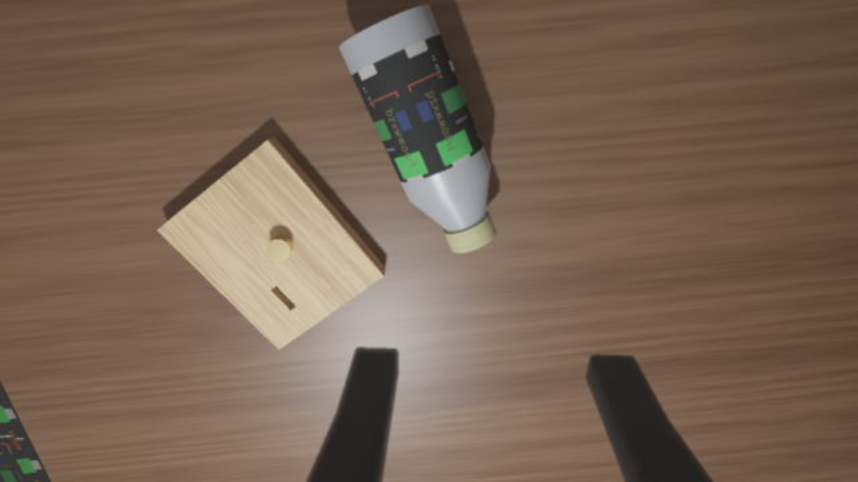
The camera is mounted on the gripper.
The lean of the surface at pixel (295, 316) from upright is 89°.
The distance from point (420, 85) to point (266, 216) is 129 millimetres.
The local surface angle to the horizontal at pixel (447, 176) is 2°.
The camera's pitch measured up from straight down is 20°.
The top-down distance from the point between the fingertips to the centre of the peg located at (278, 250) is 110 millimetres.
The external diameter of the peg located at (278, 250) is 15 millimetres.
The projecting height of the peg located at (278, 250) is 9 millimetres.
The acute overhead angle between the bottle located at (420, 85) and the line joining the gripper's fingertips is 66°.
